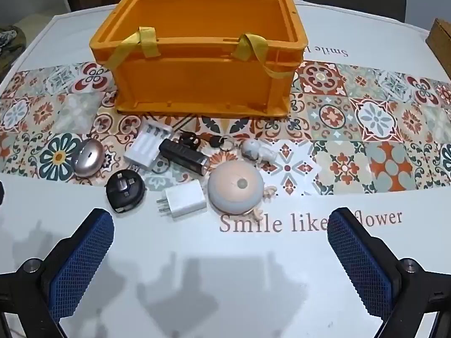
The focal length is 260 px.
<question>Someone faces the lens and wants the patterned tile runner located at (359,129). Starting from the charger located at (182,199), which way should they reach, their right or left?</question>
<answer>Left</answer>
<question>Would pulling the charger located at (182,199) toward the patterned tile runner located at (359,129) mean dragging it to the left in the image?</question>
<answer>No</answer>
